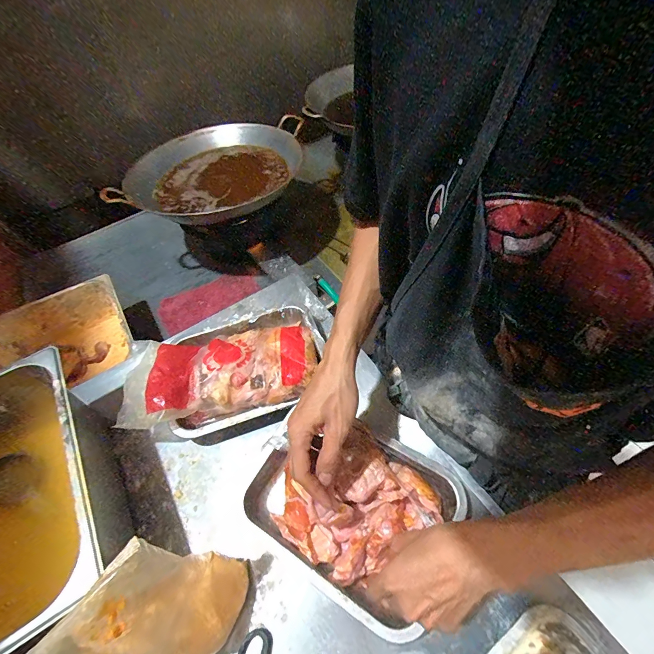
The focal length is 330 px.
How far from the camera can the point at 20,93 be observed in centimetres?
22.2

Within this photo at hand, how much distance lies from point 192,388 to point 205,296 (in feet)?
1.712

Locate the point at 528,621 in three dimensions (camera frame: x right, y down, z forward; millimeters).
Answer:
(210, 307, 344)

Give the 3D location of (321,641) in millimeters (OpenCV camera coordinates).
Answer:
(-6, 362, 381)

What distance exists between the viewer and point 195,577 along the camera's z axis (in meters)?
0.397

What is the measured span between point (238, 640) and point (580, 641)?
14.38 inches

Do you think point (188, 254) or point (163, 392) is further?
point (188, 254)

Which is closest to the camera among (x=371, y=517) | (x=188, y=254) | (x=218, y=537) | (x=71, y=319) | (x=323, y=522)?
(x=323, y=522)

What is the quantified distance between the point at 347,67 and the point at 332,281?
0.717 meters

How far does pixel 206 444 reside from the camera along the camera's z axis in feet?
1.695

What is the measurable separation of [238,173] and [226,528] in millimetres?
960

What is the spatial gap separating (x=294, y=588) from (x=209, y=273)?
83.5cm

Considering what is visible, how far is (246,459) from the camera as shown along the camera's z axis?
511mm

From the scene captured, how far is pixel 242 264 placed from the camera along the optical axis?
3.270 ft

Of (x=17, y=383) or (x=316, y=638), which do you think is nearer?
(x=316, y=638)

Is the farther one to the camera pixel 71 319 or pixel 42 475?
pixel 71 319

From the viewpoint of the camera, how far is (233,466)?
50.6 centimetres

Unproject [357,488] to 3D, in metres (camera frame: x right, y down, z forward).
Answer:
(0.037, 0.195, 0.399)

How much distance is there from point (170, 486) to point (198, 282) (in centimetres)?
64.5

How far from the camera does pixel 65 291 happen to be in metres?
0.791

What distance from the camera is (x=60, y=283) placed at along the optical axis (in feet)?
2.700

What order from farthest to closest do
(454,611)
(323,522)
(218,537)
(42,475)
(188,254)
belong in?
(188,254) > (42,475) > (218,537) > (323,522) > (454,611)

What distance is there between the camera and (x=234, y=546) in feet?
1.437
